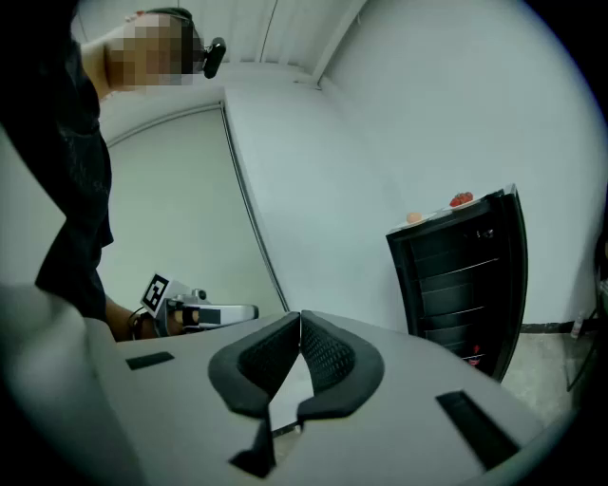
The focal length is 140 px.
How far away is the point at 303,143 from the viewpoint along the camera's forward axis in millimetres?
872

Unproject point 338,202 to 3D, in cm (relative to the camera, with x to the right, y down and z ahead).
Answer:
(22.4, -25.5, 89.1)

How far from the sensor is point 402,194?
93.3cm

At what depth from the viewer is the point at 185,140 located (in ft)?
2.537

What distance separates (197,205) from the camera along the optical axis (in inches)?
30.28

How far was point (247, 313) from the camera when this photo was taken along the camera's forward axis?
16.5 cm

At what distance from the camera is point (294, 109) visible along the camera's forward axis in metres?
0.912

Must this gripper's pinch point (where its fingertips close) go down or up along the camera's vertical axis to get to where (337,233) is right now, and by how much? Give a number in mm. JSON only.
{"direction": "up", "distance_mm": 109}

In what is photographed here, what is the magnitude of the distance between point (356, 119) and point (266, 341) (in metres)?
1.539

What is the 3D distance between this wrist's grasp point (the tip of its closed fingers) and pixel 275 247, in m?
0.609

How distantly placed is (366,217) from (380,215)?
0.551 ft

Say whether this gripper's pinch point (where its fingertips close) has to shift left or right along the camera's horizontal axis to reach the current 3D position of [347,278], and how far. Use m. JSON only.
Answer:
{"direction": "right", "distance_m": 0.266}

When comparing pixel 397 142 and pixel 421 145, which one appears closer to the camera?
pixel 421 145

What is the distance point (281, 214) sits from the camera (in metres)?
0.738

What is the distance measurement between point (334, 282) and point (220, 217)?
0.793 meters

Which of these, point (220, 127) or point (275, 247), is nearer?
point (275, 247)

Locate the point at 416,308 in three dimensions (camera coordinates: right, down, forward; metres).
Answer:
(0.407, 0.238, 0.413)

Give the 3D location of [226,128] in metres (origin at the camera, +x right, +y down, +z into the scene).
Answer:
(-0.616, -0.908, 0.883)

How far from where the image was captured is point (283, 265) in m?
0.701

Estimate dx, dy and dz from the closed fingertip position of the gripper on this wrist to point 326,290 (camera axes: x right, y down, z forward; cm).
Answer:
(13.1, 21.6, 65.6)

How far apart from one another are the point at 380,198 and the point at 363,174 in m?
0.244

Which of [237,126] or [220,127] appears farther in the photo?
[220,127]

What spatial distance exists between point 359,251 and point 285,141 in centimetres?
86.4

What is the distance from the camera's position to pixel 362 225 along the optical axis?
36.81 inches

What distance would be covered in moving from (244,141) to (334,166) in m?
0.616
